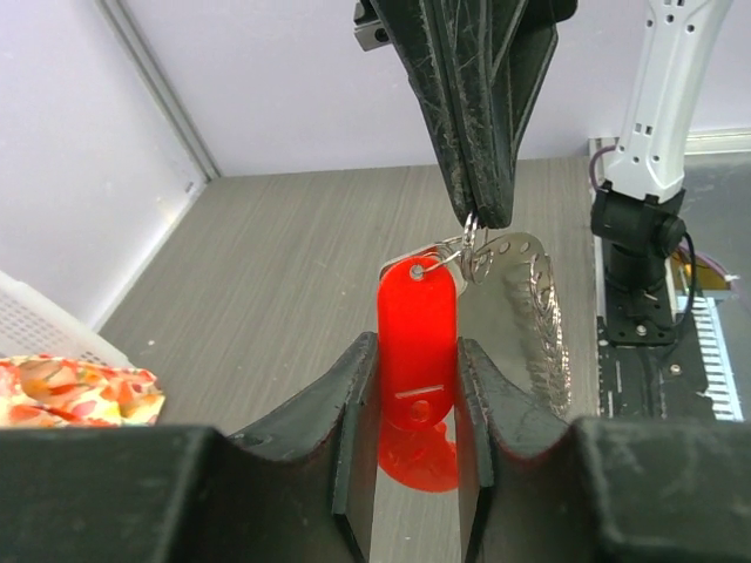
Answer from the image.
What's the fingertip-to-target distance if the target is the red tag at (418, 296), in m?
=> 0.024 metres.
